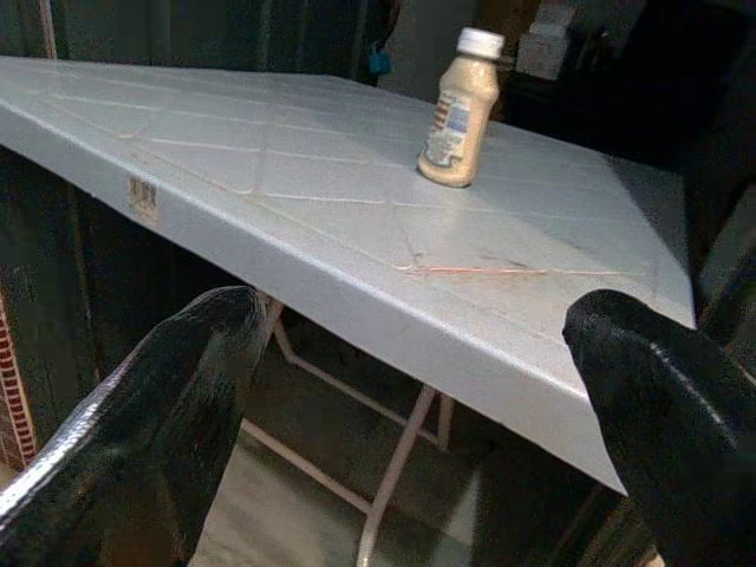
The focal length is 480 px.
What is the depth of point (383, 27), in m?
1.213
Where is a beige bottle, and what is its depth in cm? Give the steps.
Position in the image: (468, 88)
Endpoints: (442, 183), (485, 32)
Apparent size = √((485 − 442)² + (183 − 32)²) = 157 px
Actual size ≈ 13.5 cm
Distance = focal length × actual size / apparent size = 480 × 13.5 / 157 = 41.3 cm
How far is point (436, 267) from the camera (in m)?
0.307
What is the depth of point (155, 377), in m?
0.064
